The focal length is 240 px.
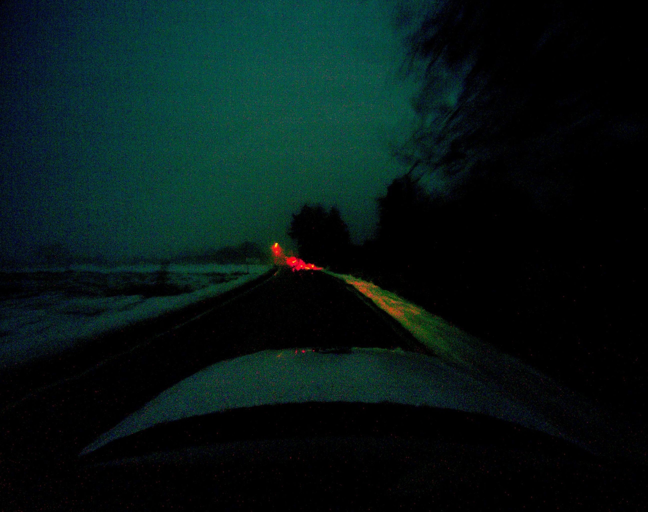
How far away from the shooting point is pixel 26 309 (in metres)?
6.97

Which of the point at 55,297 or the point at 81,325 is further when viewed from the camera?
the point at 55,297

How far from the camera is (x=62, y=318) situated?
6.04 m

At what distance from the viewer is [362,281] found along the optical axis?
14.3m

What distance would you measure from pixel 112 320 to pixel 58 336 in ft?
3.78

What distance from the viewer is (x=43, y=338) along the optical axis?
179 inches

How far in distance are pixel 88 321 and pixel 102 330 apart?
1.58 meters

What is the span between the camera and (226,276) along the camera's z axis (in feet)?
66.2

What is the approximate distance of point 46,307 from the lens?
721 cm

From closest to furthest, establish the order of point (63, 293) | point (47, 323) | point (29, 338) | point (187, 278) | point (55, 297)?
point (29, 338) < point (47, 323) < point (55, 297) < point (63, 293) < point (187, 278)

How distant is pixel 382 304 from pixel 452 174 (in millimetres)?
4824

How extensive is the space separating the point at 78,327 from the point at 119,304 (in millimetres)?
2497

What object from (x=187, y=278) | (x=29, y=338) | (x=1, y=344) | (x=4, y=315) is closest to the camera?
(x=1, y=344)

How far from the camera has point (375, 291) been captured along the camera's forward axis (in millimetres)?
10195

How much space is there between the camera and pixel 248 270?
2323cm

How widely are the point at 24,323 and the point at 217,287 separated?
7.58 m

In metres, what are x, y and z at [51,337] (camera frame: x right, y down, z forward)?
(-5.26, 1.54, 4.60)

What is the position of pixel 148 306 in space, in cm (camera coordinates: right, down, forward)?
(-570, 161, 766)

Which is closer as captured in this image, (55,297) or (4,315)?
(4,315)

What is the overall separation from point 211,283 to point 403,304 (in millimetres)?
11690

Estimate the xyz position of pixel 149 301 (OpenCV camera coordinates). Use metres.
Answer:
(-6.15, 1.60, 8.31)

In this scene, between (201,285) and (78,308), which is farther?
(201,285)

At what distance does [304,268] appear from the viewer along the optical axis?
28680mm
